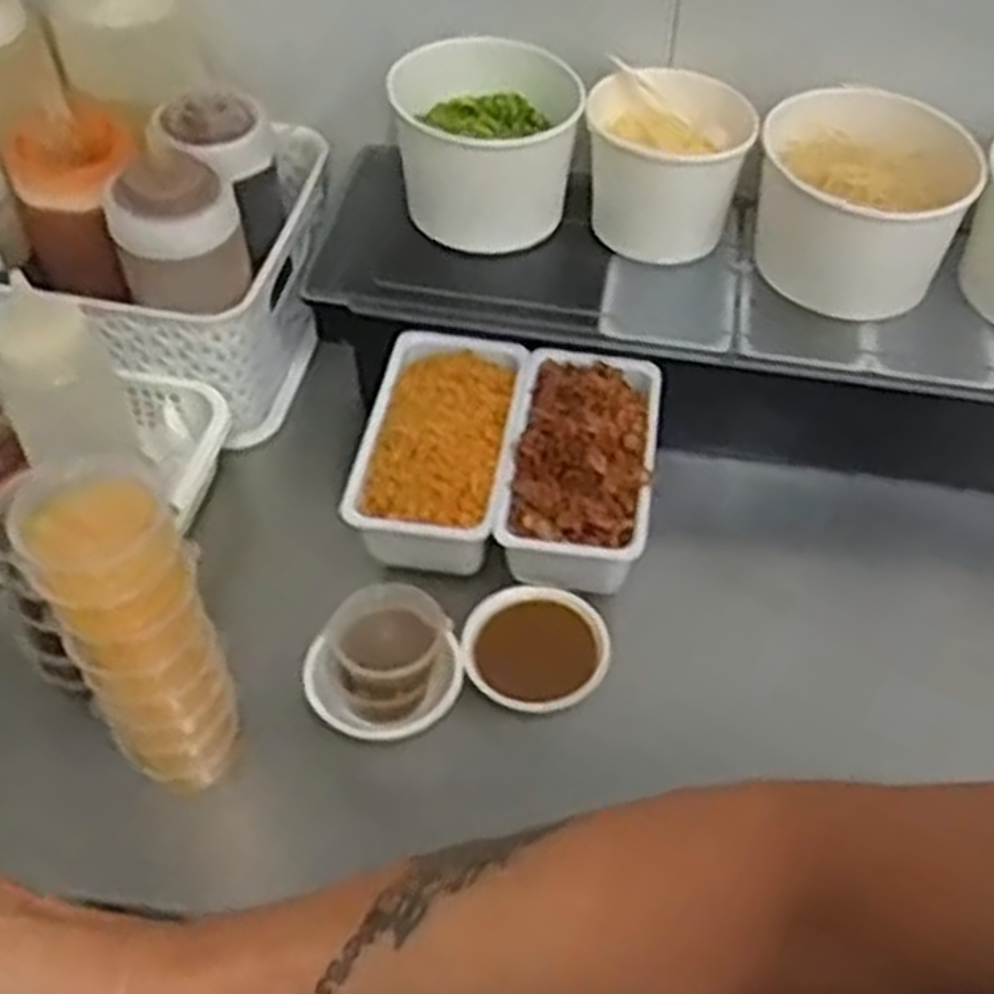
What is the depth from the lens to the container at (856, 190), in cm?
66.6
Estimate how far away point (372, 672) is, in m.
0.52
